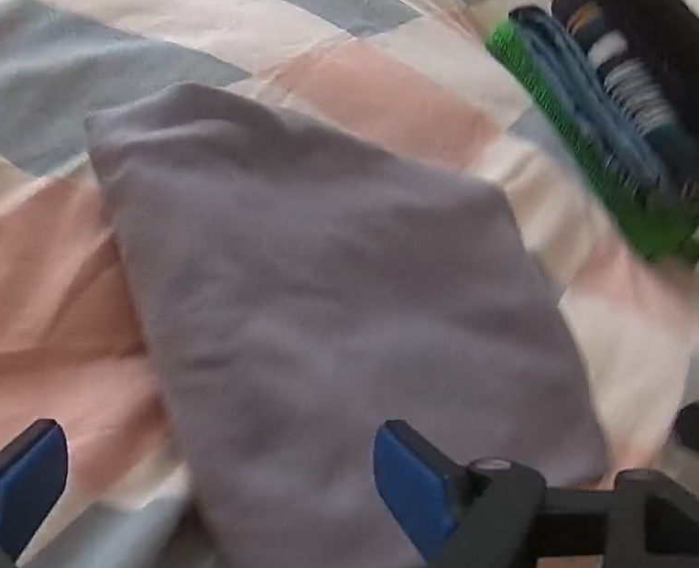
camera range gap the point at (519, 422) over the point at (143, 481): 7.7cm
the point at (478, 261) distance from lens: 32.6cm
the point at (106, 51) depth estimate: 31.5cm
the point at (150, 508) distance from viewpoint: 20.7cm
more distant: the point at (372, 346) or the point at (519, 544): The point at (372, 346)
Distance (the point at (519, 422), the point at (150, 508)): 16.5cm
